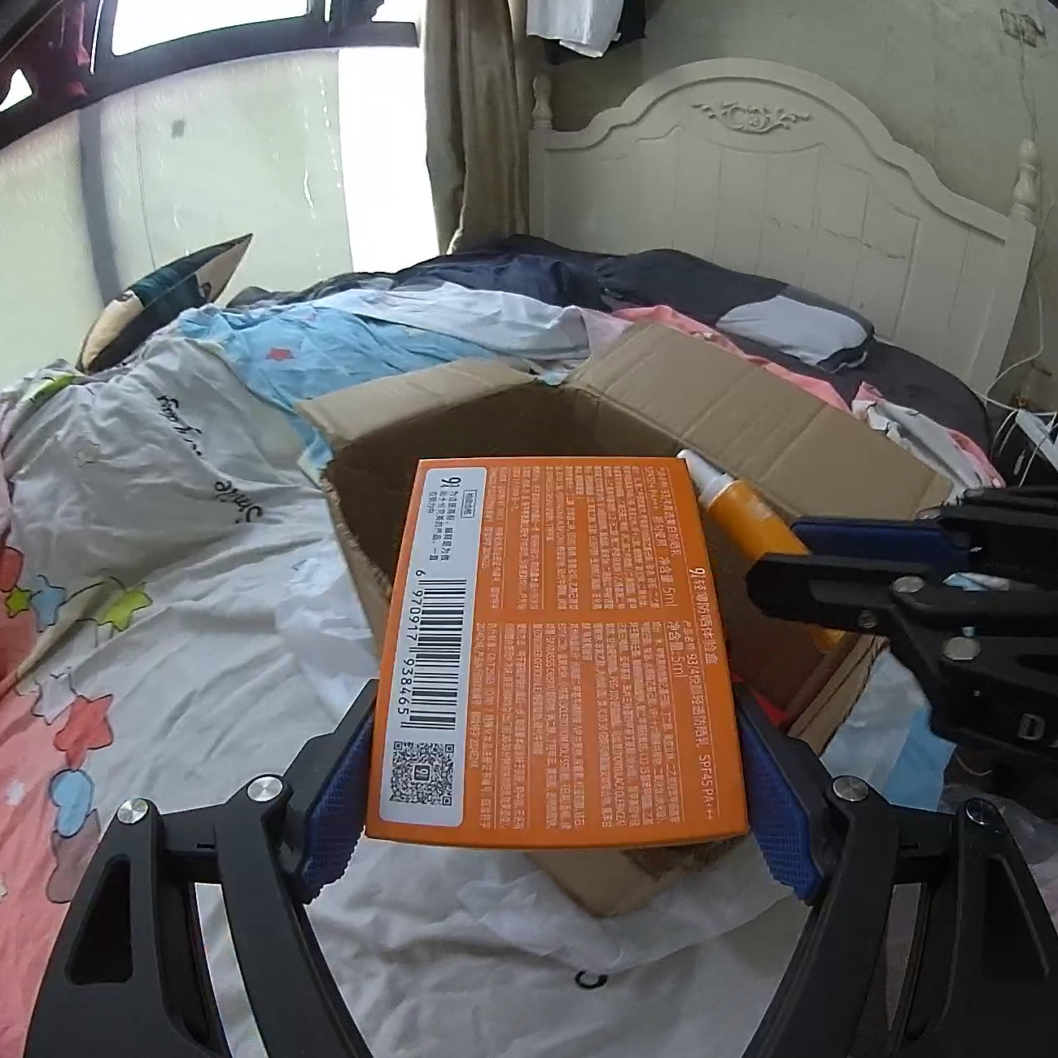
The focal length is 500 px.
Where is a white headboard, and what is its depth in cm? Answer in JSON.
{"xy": [779, 179], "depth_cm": 86.4}
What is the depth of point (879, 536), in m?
0.122
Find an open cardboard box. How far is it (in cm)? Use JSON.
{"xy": [738, 423], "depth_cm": 25.1}
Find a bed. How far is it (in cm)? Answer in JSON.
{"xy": [168, 570], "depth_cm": 38.9}
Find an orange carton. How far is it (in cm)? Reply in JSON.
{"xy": [555, 651], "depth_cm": 10.3}
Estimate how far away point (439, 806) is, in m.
0.084
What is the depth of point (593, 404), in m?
0.298
